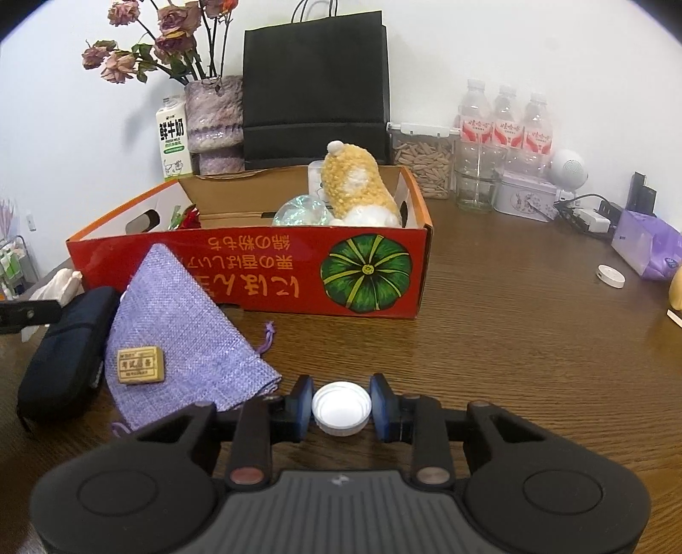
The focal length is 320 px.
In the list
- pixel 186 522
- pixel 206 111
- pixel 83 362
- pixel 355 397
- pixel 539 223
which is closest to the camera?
pixel 186 522

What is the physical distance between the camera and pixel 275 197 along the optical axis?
1.358ft

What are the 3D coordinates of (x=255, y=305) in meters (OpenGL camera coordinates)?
(-0.065, 0.002, -0.235)

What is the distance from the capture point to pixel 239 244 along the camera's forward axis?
20.2 cm

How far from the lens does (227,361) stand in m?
0.182

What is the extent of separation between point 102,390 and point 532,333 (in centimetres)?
31.7

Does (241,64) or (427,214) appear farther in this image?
(241,64)

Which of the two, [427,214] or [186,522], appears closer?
[186,522]

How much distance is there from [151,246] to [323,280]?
0.137 metres

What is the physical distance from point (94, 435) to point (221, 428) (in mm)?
134

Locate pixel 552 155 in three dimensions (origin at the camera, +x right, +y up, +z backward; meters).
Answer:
(0.396, 0.287, -0.450)

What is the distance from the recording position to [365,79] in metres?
0.403

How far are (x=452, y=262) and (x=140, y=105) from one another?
2.825 ft

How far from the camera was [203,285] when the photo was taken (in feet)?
0.747

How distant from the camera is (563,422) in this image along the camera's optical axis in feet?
0.477

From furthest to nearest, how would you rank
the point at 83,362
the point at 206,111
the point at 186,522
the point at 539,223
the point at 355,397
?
the point at 206,111 → the point at 539,223 → the point at 83,362 → the point at 355,397 → the point at 186,522

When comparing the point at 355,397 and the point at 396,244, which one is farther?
the point at 396,244

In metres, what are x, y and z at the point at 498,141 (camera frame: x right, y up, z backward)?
(0.278, 0.296, -0.458)

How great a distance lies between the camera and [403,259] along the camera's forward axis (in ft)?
0.650

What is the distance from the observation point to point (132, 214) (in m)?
0.314

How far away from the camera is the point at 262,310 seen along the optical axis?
0.238 m

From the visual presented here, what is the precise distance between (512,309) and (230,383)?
0.222 metres

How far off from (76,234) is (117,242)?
91 mm
